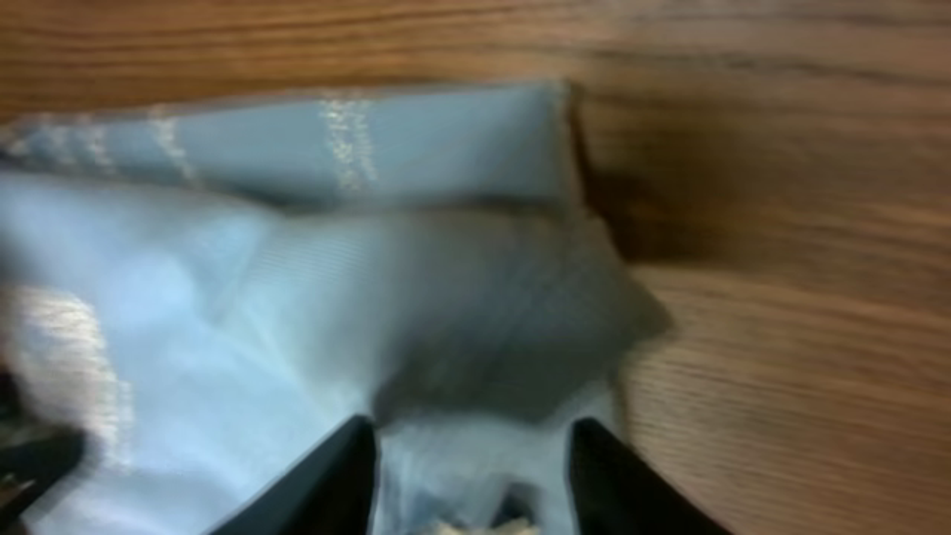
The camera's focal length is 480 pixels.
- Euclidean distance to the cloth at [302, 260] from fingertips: 2.5 in.
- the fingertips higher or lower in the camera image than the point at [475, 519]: Higher.
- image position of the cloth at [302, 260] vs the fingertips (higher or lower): Higher.
